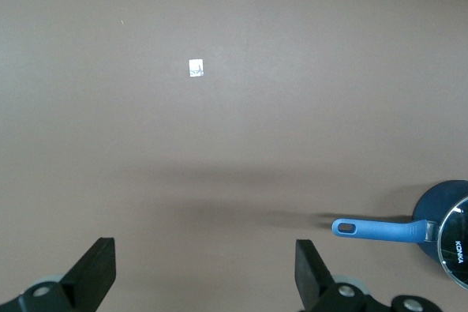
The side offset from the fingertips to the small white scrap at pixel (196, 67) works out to 44 mm to the left.
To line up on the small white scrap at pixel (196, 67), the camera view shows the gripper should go up.
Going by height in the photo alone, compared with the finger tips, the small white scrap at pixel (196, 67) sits higher.
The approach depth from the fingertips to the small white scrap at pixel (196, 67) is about 406 mm.
